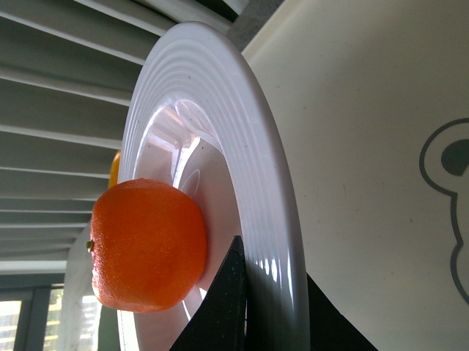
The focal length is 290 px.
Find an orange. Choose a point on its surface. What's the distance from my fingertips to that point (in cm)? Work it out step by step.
Where the fingertips would meet: pixel (257, 244), depth ~ 10.0 cm
Orange: pixel (149, 241), depth ~ 13.6 cm
Forward = object depth - fingertip depth = 13.6 - 10.0 = 3.6 cm
Right of the fingertips ~ -4.8 cm
Down from the fingertips ~ 0.7 cm
Total distance = sqrt(forward**2 + right**2 + down**2) = sqrt(3.6**2 + (-4.8)**2 + 0.7**2) = 6.0 cm
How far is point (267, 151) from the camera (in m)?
0.07
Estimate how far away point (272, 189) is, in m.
0.07
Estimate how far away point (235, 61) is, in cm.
7.9
